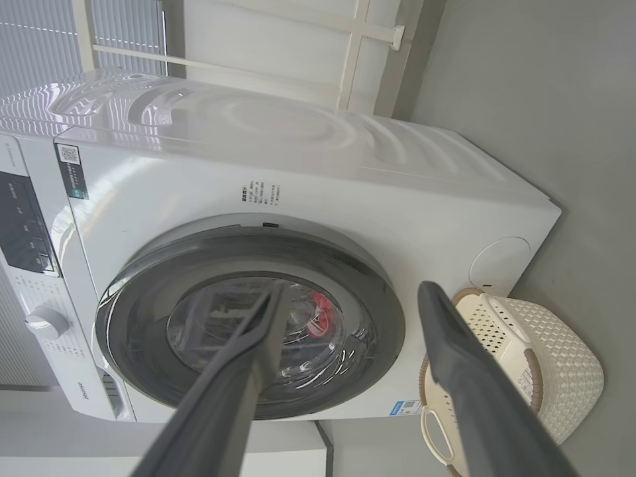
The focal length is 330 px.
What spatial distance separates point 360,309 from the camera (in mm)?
512

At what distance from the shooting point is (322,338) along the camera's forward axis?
67.1 cm

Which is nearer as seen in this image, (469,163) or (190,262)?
(190,262)

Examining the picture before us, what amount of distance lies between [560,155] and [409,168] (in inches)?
11.25

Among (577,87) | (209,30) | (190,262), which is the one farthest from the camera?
(209,30)

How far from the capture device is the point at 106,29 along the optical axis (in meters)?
1.204

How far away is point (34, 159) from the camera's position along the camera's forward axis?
408 millimetres

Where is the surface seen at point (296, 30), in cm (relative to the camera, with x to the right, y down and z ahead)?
(-7.7, -76.6, 125.2)

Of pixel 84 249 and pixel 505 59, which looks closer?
pixel 84 249

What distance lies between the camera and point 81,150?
0.407 m

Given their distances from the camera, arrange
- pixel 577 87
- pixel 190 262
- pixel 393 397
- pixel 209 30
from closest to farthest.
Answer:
pixel 190 262 → pixel 577 87 → pixel 393 397 → pixel 209 30

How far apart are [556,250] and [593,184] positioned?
118 mm

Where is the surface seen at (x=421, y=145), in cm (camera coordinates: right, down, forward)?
(21.6, -19.5, 67.7)

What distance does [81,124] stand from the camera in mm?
441

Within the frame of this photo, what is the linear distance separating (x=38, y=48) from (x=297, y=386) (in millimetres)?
1534

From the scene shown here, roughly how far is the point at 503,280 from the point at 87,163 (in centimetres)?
64.2

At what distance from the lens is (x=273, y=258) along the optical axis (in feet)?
1.444

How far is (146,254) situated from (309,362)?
0.395 meters

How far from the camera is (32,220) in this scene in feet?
1.468

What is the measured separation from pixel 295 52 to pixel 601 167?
3.759ft

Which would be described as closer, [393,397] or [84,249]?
[84,249]

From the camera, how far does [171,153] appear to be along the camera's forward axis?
1.368 ft

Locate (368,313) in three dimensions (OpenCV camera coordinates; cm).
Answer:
(8.1, 12.0, 50.9)
